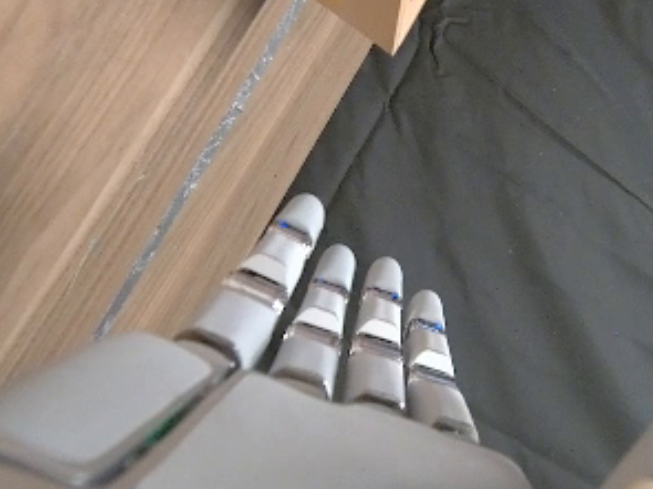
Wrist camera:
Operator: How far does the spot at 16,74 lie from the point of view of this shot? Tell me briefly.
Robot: Around 20.2 cm.
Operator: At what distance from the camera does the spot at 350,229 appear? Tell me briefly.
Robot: 65.8 cm.
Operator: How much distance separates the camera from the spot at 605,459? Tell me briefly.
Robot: It's roughly 62.6 cm from the lens.
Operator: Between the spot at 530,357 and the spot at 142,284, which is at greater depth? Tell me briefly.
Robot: The spot at 530,357.
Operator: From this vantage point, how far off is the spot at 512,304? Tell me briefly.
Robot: Maybe 65.0 cm.
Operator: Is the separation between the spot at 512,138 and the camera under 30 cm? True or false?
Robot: False.
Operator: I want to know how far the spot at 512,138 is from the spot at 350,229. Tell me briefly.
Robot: That's roughly 26.2 cm.
